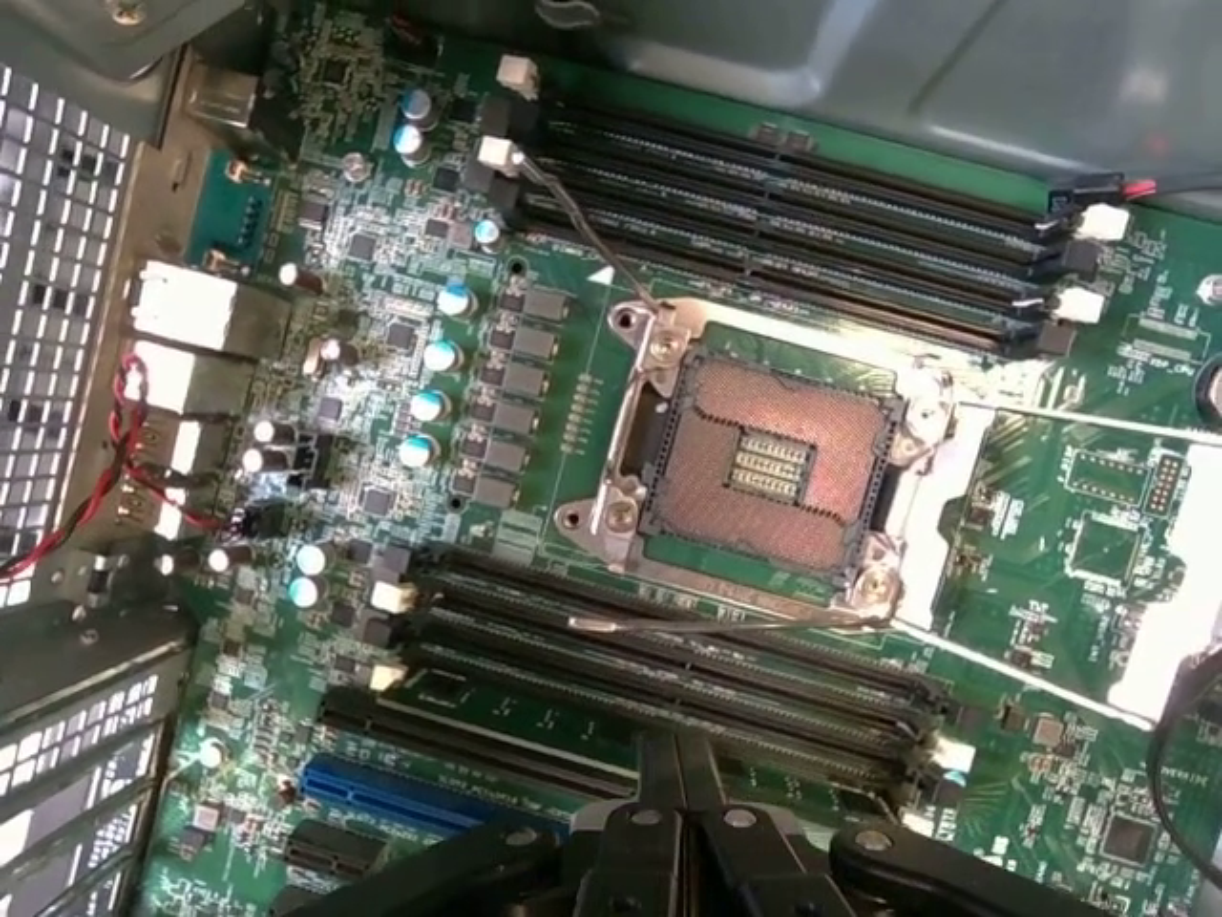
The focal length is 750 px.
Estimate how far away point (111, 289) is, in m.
0.174
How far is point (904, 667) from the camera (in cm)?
20.3
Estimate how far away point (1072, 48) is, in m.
0.142
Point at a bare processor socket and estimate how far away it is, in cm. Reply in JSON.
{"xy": [764, 459], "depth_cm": 20.2}
